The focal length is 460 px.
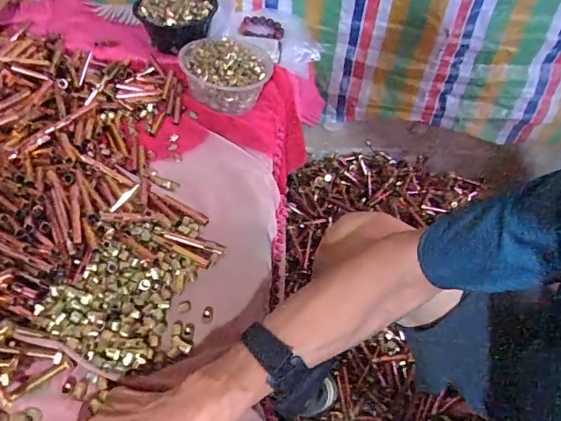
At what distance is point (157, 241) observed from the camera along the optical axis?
0.61 metres

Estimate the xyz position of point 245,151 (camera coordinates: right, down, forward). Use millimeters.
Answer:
(-58, -97, 759)

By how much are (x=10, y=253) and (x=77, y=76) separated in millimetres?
360

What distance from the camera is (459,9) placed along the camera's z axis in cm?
103.8

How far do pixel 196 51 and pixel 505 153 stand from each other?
3.610 feet

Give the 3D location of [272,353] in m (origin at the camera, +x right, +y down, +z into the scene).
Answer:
(-0.007, 0.127, 0.406)

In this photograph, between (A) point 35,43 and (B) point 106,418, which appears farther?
(A) point 35,43

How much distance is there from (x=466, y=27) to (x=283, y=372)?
974 millimetres

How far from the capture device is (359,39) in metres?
1.14

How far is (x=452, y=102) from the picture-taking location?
1189 millimetres

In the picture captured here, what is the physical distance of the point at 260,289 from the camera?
591 mm

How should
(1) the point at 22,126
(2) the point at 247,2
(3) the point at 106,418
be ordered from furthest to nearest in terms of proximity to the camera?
(2) the point at 247,2, (1) the point at 22,126, (3) the point at 106,418

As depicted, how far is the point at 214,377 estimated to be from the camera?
40.4 cm

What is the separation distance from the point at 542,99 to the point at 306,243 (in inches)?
28.59

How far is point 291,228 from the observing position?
1.09 m

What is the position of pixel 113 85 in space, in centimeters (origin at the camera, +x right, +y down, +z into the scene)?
(-28.9, -21.5, 79.4)

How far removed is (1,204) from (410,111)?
0.99 metres

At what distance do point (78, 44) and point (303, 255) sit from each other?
653 millimetres

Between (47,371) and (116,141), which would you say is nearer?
(47,371)

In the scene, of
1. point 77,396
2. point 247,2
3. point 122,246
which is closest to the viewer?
point 77,396

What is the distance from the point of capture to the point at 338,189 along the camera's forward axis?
4.123 ft

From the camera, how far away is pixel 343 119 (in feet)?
4.23
